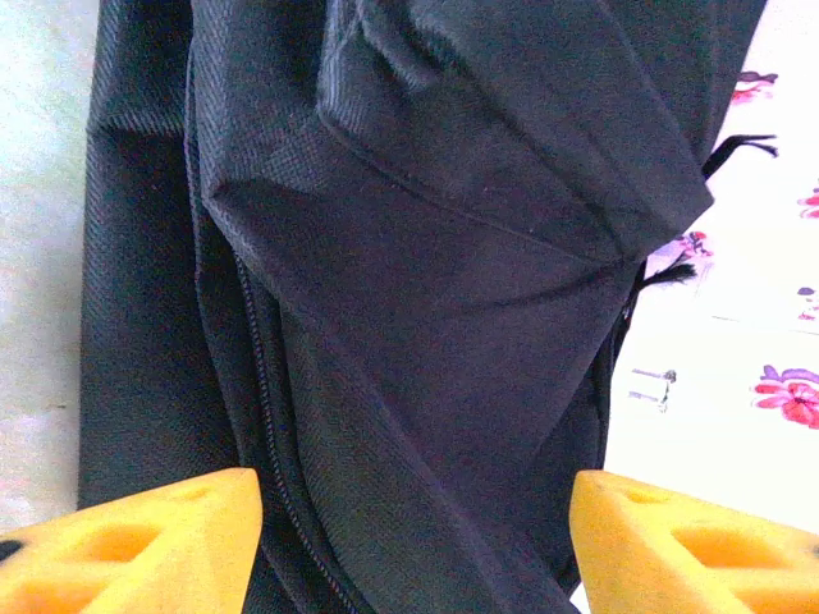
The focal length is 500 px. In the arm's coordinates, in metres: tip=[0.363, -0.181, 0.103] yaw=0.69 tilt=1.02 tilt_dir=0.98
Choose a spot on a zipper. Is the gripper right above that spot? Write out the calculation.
Zipper: at (262, 376)
Spot straight below the gripper: (264, 406)
Gap right in the picture: about 0.001 m
Gap up in the picture: about 0.007 m
Picture right, in the arm's axes = (cos(yaw), sin(yaw)) = (cos(0.69), sin(0.69)) = (0.771, 0.637)
Picture up, in the arm's axes = (-sin(yaw), cos(yaw)) = (-0.637, 0.771)
Move = gap right * picture right + gap up * picture up = 0.001 * (0.771, 0.637) + 0.007 * (-0.637, 0.771) = (-0.004, 0.006) m
Target = tip + move = (0.363, -0.181) + (-0.004, 0.006) = (0.359, -0.175) m
Distance to move = sqrt((-0.004)^2 + 0.006^2) = 0.007 m
Lined up (within 0.02 m)? 0.007 < 0.02, so yes
